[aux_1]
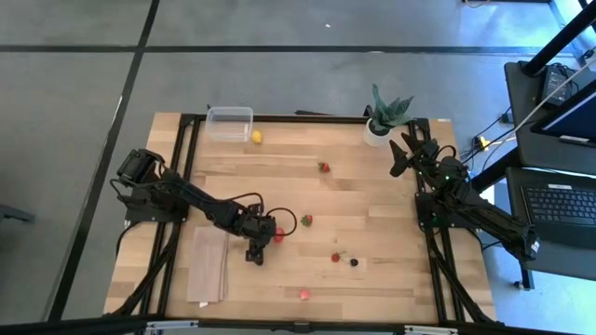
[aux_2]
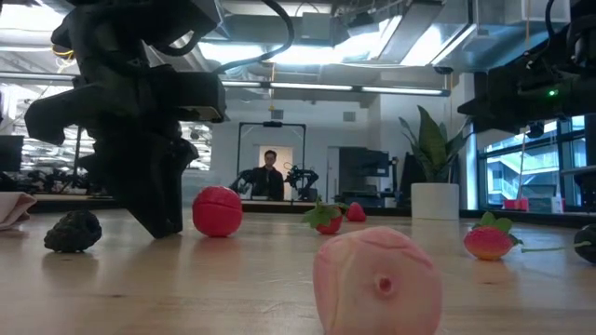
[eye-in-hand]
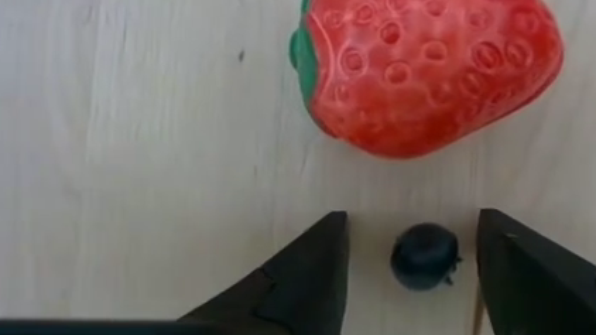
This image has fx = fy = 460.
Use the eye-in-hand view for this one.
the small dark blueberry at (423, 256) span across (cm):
1.6
